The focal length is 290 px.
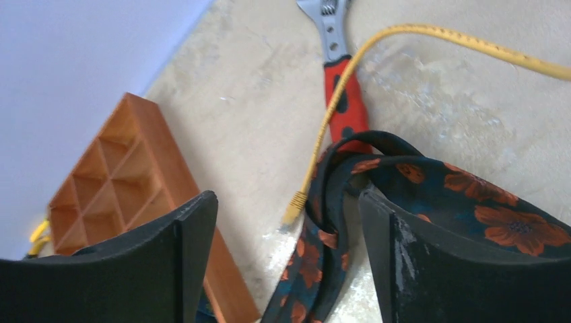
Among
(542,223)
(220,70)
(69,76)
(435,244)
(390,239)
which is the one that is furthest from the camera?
(69,76)

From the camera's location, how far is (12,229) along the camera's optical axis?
0.57 metres

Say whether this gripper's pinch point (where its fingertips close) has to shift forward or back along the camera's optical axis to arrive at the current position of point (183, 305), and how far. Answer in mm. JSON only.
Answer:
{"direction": "back", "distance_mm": 47}

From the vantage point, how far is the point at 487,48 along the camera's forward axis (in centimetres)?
15.1

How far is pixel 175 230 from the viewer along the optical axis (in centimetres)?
9.6

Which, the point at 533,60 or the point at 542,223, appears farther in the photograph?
the point at 542,223

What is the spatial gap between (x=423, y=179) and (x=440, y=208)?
2.6 centimetres

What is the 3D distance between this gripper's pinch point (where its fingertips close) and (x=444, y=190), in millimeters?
120

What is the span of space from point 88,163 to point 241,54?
300 mm

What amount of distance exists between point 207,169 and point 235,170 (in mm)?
46

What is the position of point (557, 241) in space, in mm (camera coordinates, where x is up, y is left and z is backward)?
(-44, -157, -170)

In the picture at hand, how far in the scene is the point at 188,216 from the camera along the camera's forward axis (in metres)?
0.11

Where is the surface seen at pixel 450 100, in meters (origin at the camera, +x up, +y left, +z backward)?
(0.053, -0.129, -0.235)

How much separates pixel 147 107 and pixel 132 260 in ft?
1.32

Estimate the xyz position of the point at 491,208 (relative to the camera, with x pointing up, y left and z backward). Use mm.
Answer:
(-28, -131, -189)

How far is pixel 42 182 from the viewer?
53.2 centimetres

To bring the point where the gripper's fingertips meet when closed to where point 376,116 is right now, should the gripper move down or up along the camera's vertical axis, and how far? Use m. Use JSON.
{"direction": "up", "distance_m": 0.061}

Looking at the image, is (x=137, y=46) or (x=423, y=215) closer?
(x=423, y=215)

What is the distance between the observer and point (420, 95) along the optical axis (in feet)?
0.81

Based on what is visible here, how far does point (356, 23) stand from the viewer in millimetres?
290

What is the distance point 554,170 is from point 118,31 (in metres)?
0.52

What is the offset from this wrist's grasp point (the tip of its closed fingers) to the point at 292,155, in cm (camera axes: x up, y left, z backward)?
(2.6, -0.3, -15.4)

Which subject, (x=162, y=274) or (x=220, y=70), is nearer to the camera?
(x=162, y=274)

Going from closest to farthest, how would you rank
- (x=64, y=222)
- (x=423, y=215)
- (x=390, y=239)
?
1. (x=390, y=239)
2. (x=423, y=215)
3. (x=64, y=222)

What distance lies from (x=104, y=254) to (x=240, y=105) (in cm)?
30.2

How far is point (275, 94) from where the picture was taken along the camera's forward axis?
1.082 ft

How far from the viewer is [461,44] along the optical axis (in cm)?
15.7
